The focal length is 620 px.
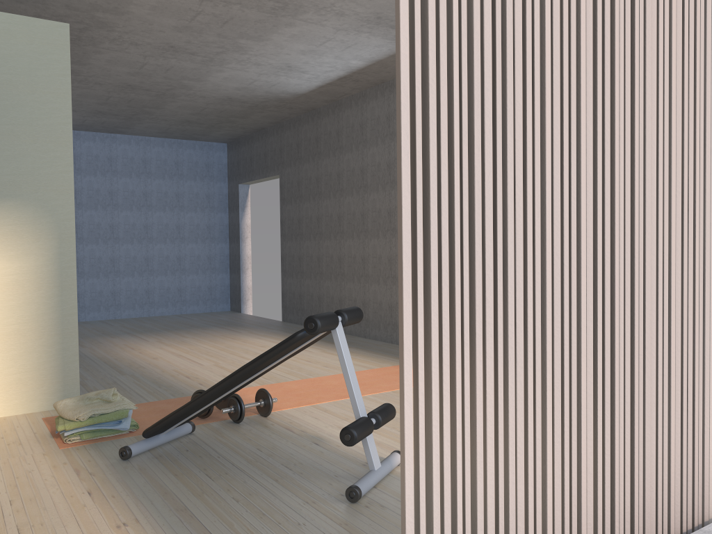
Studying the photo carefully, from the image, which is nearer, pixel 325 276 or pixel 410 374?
pixel 410 374

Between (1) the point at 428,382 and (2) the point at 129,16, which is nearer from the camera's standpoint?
(1) the point at 428,382

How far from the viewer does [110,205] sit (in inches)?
361

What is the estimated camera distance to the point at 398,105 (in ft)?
3.75

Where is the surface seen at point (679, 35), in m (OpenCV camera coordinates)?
(0.84, -0.60, 1.60)

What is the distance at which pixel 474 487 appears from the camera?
1.24 metres

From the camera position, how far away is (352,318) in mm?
2826

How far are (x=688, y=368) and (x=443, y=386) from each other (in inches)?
34.5

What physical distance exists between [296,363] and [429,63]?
459 centimetres

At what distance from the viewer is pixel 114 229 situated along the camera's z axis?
921 centimetres

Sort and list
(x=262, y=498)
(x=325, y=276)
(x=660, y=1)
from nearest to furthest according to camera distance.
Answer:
(x=660, y=1)
(x=262, y=498)
(x=325, y=276)

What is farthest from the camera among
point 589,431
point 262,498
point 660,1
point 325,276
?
point 325,276

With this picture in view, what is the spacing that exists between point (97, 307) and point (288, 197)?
3.37 m

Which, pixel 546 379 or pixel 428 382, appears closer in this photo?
pixel 428 382

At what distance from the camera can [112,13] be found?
4516 millimetres

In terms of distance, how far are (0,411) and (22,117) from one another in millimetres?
1853

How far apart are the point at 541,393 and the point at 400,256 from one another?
0.49 metres

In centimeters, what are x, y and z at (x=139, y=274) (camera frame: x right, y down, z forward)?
(-331, 12, 943)

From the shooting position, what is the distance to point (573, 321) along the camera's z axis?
4.54 feet

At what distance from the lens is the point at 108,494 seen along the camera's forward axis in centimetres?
261

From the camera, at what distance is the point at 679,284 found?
63.8 inches

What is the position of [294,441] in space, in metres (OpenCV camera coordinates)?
(-0.33, 0.93, 3.29)

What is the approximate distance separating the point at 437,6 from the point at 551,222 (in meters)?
0.50
